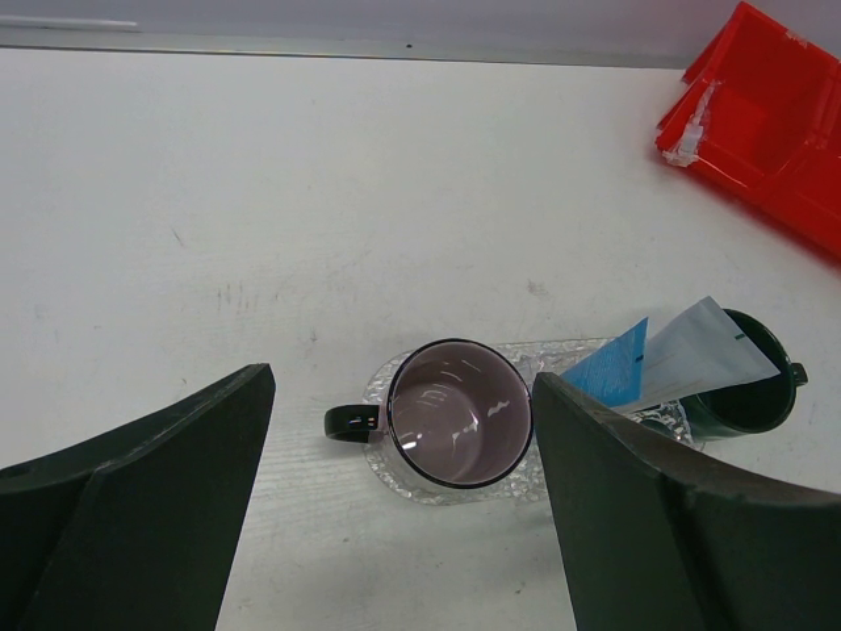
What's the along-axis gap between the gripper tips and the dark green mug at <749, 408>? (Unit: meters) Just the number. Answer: 0.112
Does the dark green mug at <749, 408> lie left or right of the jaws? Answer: right
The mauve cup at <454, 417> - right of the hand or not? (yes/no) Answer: Yes.
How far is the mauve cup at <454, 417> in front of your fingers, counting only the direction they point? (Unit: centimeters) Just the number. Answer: 10.5
